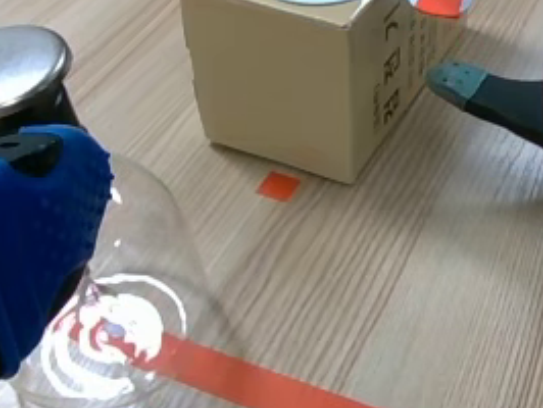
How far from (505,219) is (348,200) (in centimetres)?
8.2

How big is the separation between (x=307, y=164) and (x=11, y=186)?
0.342 m

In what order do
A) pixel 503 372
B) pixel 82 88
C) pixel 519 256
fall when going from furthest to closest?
1. pixel 82 88
2. pixel 519 256
3. pixel 503 372

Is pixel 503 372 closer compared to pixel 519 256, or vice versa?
pixel 503 372

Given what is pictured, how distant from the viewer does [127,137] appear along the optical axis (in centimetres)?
48.1

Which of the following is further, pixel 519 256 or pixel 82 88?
pixel 82 88

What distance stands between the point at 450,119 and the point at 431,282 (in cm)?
12.2

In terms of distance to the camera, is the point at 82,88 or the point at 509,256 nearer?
the point at 509,256

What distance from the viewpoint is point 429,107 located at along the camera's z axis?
46.9cm

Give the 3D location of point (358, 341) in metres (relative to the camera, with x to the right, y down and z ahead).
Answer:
(0.039, 0.061, 0.361)

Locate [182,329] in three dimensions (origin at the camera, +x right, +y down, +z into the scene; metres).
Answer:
(-0.035, 0.051, 0.342)

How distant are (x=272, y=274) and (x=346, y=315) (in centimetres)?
4.4

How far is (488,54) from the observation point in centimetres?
50.1

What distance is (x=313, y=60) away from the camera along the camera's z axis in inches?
15.09

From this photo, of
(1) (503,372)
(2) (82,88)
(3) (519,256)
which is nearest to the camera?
(1) (503,372)

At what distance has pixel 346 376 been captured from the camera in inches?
13.74

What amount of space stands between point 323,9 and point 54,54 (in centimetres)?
14.2

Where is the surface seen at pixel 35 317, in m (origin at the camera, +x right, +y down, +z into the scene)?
(-0.028, 0.014, 0.103)

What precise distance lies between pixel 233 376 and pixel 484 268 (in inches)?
5.00

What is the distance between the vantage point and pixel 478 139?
44.5cm

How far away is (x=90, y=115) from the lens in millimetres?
499

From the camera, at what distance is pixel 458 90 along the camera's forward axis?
392 mm

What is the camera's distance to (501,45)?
50.6cm
